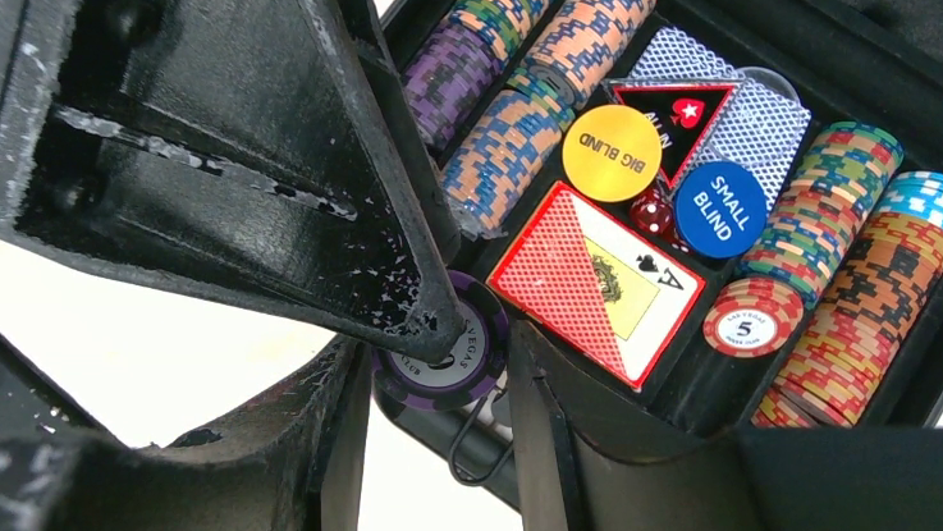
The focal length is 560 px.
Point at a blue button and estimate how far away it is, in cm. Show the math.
Position in the image: (718, 195)
Edges: (721, 163), (721, 257)
Apparent size = 257 - 163 = 94 px
Real size ~ 4.8 cm
Depth = focal length * real size / apparent size = 560 * 4.8 / 94 = 28.6 cm
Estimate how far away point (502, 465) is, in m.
0.266
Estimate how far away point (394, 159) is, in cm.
9.9
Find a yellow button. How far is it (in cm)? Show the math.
Position in the image: (613, 152)
Edges: (563, 153), (662, 153)
Apparent size = 662 - 563 = 99 px
Real size ~ 4.7 cm
Depth = focal length * real size / apparent size = 560 * 4.7 / 99 = 26.6 cm
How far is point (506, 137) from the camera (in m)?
0.261
